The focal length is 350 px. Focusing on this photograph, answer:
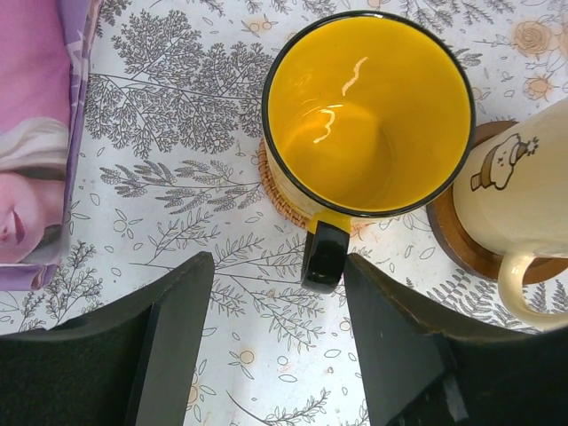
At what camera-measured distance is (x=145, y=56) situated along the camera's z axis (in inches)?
9.23

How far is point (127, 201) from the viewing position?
0.222 meters

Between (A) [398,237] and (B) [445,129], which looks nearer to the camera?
(B) [445,129]

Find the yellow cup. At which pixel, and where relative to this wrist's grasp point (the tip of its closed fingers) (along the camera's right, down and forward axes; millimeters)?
(368, 111), offset (54, -84, 61)

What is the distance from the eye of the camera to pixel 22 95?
200 millimetres

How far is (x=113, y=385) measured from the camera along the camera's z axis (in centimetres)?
6.5

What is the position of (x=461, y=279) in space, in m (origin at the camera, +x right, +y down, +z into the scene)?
(0.116, 0.040, 0.227)

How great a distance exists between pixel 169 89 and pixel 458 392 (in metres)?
0.236

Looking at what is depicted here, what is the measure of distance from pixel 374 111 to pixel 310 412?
0.188 meters

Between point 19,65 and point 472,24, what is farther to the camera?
point 472,24

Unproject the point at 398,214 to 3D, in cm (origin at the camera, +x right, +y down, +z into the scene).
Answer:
(4.4, -0.1, 13.4)

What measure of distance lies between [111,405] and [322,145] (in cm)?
18.6

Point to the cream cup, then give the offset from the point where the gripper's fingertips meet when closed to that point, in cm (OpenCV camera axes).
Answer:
(524,177), offset (11.6, -3.7, 1.2)

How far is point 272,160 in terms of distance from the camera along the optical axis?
14.0 cm

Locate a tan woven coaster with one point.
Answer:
[275, 193]

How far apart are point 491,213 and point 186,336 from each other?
6.72 inches

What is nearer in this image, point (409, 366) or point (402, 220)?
point (409, 366)

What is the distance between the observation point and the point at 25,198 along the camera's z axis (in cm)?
19.5

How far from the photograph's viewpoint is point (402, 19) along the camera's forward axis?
14.3 centimetres

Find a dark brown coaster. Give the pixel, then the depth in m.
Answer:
(454, 238), 0.220 m

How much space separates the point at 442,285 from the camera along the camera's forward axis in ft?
0.740
